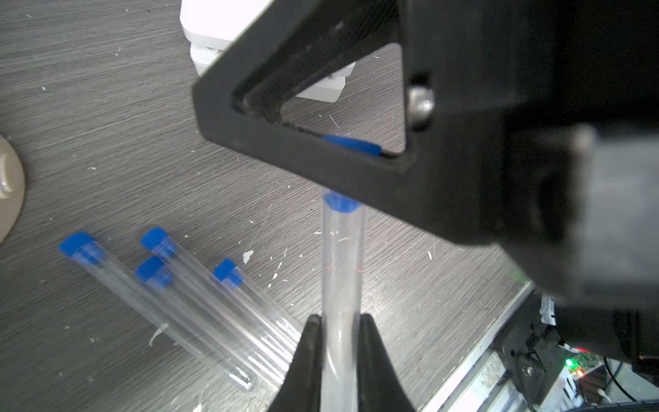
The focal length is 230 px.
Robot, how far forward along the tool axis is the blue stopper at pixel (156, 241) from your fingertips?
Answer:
About 7.6 cm.
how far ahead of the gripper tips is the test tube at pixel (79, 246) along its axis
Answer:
About 6.4 cm.
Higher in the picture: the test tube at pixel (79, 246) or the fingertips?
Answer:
The test tube at pixel (79, 246).
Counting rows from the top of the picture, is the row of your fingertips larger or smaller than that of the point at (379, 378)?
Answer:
Smaller.
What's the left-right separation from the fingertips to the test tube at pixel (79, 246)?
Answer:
17.3 cm to the left.
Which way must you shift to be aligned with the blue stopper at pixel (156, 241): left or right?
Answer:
Left.
